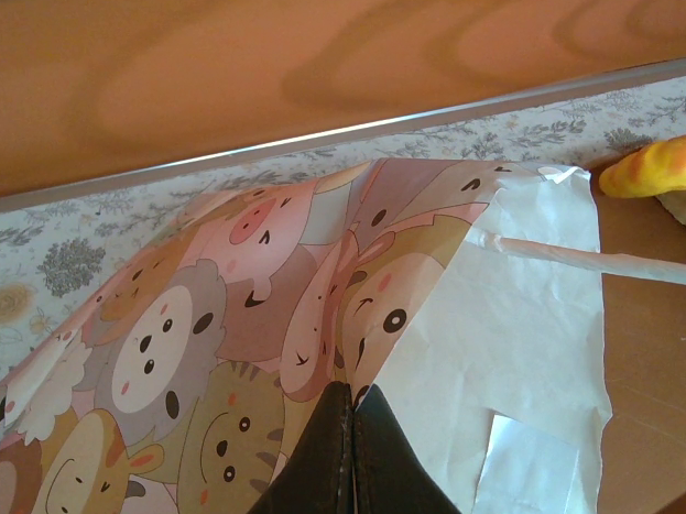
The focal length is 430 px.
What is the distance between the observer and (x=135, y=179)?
1.506 feet

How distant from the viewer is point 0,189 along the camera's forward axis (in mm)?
455

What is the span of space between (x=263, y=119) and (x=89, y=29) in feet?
0.597

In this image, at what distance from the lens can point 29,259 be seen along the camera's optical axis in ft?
1.305

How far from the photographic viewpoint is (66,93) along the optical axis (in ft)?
1.304

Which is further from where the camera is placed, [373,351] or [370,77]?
[370,77]

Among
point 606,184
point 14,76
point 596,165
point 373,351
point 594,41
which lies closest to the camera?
point 373,351

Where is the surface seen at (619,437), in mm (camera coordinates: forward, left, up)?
(313, -204, -133)

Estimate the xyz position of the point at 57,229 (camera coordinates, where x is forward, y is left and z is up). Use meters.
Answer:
(0.417, 0.279, 0.027)

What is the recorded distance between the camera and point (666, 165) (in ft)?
1.146

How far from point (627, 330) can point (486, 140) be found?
24.9cm

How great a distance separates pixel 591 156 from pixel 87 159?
0.557 m

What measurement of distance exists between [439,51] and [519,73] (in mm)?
130

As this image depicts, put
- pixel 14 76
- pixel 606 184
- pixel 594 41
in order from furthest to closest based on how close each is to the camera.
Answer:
pixel 594 41 → pixel 606 184 → pixel 14 76

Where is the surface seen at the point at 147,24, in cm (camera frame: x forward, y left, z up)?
(37.3, 17.2, 20.4)

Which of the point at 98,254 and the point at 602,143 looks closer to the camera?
the point at 98,254

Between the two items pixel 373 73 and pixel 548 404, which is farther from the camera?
pixel 373 73

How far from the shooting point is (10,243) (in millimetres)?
407

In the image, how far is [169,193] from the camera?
1.459 ft

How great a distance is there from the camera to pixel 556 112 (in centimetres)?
52.1

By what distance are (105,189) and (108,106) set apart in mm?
85

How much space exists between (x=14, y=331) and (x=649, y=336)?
533 millimetres

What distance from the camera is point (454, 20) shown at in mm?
457
